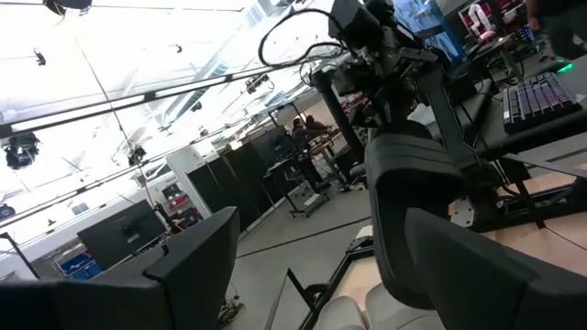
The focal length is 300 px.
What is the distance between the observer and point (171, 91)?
126.75 inches

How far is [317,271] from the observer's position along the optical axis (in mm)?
2641

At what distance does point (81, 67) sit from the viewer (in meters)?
3.114

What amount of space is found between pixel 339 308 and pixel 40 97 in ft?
12.835

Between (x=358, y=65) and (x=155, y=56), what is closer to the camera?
(x=358, y=65)

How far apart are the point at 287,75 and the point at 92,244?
3.700 metres

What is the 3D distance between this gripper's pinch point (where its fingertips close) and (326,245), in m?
3.077

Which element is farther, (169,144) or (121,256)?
(169,144)

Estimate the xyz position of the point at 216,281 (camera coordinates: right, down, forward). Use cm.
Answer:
(-2.3, 3.3, 8.5)

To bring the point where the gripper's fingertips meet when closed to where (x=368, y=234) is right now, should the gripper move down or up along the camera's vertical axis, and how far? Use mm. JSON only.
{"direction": "down", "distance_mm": 179}

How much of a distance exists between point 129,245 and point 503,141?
3.016 meters

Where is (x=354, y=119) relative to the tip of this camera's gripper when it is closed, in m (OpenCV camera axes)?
(0.090, -0.102, 0.401)

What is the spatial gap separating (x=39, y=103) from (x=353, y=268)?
3854 mm

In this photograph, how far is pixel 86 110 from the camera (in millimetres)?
2520

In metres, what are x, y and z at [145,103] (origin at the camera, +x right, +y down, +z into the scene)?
(-1.516, -0.651, 2.971)

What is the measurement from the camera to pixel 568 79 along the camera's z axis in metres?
0.888

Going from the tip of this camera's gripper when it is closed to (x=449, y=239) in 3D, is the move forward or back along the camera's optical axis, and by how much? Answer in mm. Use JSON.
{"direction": "back", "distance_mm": 30}

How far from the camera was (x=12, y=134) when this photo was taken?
218.1 centimetres

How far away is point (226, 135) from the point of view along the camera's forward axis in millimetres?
4966

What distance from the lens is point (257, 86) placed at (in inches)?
195.64

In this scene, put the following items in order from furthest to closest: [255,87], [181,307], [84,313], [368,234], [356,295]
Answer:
1. [255,87]
2. [368,234]
3. [356,295]
4. [181,307]
5. [84,313]

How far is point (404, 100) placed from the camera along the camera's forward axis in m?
0.441

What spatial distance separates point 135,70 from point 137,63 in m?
0.097

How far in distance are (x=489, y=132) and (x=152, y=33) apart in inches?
141.39

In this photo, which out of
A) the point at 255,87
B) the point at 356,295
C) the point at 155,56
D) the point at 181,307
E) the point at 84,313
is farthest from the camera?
the point at 255,87

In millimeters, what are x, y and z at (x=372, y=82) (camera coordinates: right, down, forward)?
(117, -131, 454)

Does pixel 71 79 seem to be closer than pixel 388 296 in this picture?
No
